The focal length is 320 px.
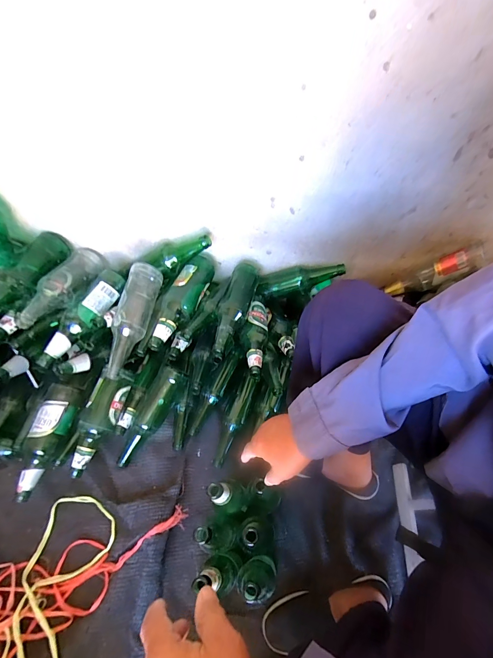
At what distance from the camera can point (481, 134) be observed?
596 millimetres

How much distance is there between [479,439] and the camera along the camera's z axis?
0.32 metres

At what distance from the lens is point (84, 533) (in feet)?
2.20

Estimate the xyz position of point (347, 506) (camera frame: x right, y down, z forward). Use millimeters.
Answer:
(238, 421, 646)

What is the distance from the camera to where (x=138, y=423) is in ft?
2.46

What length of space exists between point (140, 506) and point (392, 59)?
913mm

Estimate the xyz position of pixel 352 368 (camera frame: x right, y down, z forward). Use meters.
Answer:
(0.134, 0.055, 0.376)

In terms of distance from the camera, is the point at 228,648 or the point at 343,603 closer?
the point at 228,648

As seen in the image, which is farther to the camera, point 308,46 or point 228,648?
point 308,46

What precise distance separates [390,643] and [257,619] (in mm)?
425

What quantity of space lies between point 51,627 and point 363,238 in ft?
3.39

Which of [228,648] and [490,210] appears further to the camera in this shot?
[490,210]

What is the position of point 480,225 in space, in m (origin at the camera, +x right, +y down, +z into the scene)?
(0.542, -0.222, 0.719)

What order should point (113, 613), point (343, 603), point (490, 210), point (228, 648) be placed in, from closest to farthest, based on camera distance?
point (228, 648) → point (343, 603) → point (113, 613) → point (490, 210)

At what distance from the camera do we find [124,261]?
35.54 inches

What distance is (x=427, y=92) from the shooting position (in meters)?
0.56

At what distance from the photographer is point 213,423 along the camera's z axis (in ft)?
2.60

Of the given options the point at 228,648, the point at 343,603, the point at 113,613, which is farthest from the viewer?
the point at 113,613

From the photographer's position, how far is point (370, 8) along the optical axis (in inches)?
19.80

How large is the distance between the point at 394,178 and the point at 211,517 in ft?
2.45

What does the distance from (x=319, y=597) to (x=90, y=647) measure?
452 millimetres

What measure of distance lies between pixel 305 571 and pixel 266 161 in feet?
2.74

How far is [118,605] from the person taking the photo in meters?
0.57
